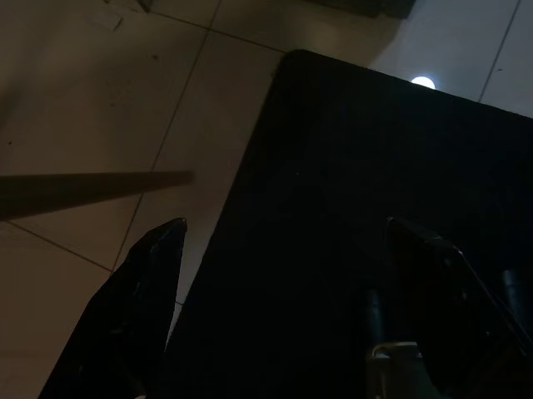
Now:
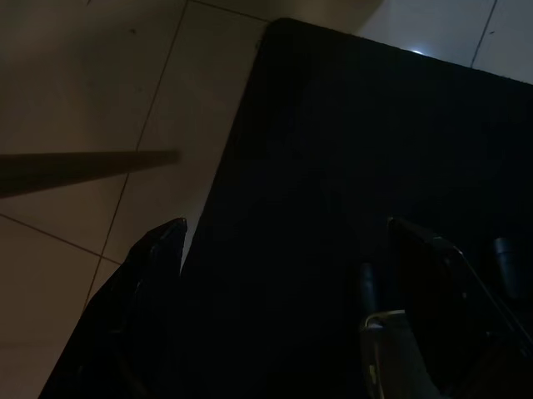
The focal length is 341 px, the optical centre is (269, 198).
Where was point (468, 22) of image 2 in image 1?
[477, 58]
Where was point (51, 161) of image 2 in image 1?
[75, 181]
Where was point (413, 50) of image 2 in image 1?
[424, 83]
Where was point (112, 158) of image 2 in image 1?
[130, 179]
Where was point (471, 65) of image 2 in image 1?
[480, 100]
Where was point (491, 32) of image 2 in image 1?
[499, 69]
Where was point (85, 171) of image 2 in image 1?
[105, 191]
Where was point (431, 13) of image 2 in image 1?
[441, 49]
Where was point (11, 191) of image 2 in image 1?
[37, 209]
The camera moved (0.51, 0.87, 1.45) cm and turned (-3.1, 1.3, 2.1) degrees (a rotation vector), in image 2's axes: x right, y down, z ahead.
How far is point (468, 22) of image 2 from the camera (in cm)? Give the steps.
In image 1: (477, 58)
Lens distortion: small
Without the rotation = (477, 58) rotated by (3.1, -1.3, -2.1) degrees = (466, 30)
Shift in y = 30 - 22 = 8 px, too small to triangulate
Estimated depth ≈ 57.8 cm
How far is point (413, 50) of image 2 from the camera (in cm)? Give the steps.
In image 1: (424, 83)
Lens distortion: small
Without the rotation = (424, 83) rotated by (3.1, -1.3, -2.1) degrees = (413, 58)
Shift in y = 58 - 50 = 8 px, too small to triangulate
Estimated depth ≈ 58.9 cm
